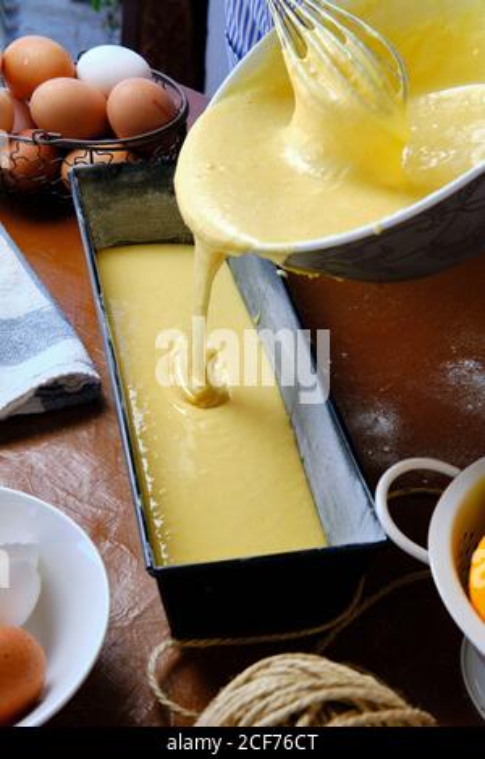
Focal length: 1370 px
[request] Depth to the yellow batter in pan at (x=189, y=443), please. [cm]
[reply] 80.7
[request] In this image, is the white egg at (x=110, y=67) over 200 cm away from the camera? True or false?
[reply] false
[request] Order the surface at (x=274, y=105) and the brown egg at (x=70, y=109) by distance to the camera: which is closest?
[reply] surface at (x=274, y=105)
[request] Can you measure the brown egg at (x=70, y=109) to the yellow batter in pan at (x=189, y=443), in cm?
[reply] 27.6
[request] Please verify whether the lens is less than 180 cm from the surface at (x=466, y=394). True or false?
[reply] true
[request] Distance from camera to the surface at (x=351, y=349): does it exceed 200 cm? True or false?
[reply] false
